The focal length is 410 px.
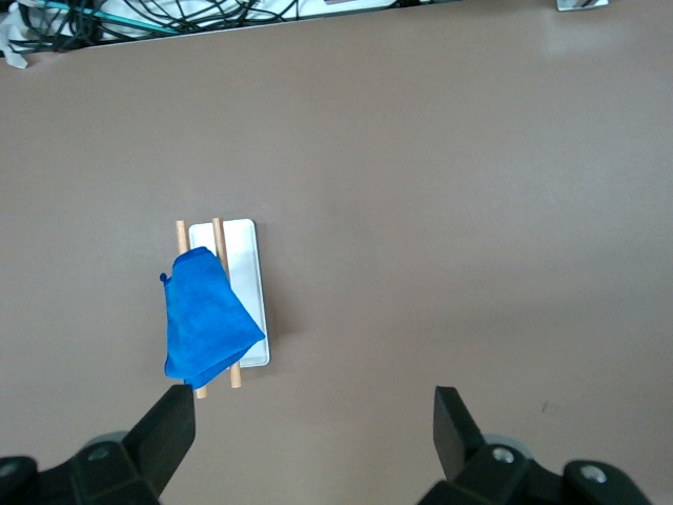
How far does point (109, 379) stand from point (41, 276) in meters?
0.21

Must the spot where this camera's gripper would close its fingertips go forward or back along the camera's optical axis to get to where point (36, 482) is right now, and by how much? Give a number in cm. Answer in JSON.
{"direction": "back", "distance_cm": 6.3}

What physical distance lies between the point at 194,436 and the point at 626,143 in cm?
78.7

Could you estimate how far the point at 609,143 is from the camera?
2.204ft

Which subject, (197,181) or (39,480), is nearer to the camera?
(39,480)

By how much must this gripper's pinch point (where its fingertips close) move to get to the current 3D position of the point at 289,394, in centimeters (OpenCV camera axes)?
(-7.3, 16.6, 51.5)

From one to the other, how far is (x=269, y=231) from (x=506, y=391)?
18.80 inches

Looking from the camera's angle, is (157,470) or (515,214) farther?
(515,214)

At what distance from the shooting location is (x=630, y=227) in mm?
675

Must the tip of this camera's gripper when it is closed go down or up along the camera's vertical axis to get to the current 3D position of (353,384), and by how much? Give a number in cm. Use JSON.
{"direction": "down", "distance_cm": 15.0}

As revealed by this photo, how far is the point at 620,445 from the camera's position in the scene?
0.68 metres

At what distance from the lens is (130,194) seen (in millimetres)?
670

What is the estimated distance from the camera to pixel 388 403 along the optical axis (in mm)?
681

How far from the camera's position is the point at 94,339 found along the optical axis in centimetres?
67.6

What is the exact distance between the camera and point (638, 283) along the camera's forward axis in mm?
677

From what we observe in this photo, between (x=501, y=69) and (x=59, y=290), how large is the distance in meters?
0.82

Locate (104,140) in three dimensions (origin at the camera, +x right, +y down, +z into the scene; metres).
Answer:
(-0.388, -0.192, 0.668)

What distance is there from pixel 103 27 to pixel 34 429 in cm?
67.7

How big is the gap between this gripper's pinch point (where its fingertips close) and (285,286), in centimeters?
51.7

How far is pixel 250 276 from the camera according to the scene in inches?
26.30

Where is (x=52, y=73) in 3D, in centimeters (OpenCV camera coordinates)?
(-47.3, -30.3, 66.5)

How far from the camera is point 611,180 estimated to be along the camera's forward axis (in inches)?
26.50

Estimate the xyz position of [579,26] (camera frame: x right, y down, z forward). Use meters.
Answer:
(0.397, -0.380, 0.668)

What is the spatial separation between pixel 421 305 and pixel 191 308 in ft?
1.18
